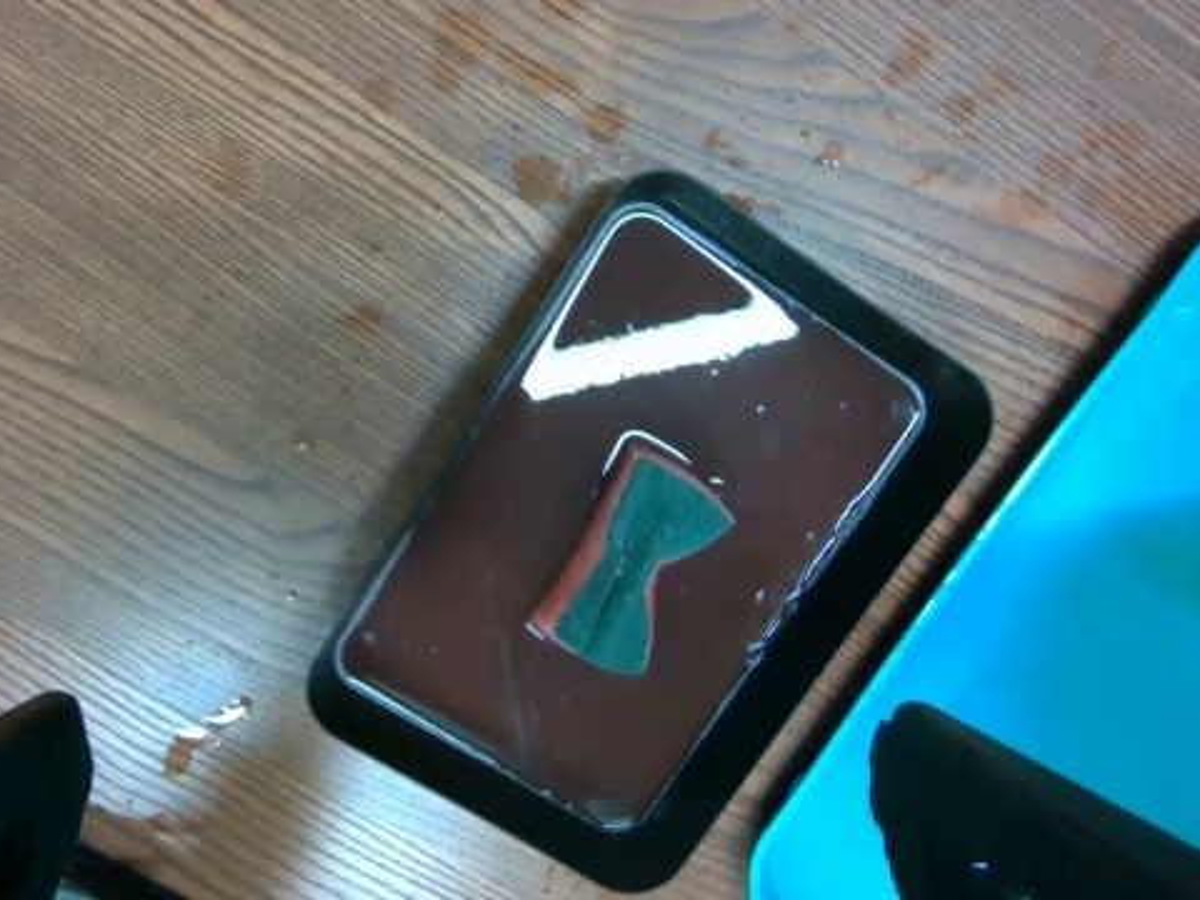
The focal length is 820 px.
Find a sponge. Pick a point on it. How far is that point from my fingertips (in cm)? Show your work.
Where the fingertips would meet: at (474, 738), depth ≈ 9.5 cm
Sponge: at (661, 516), depth ≈ 36.6 cm
Forward = object depth − fingertip depth = 36.6 − 9.5 = 27.1 cm
Right of the fingertips ≈ 8.1 cm
Down from the fingertips ≈ -0.4 cm
Distance = √(forward² + right² + down²) = √(27.1² + 8.1² + (-0.4)²) = 28.3 cm
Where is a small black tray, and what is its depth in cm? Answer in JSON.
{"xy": [633, 858], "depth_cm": 38.1}
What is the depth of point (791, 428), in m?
0.364
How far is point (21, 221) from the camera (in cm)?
34.3
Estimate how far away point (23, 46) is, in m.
0.333
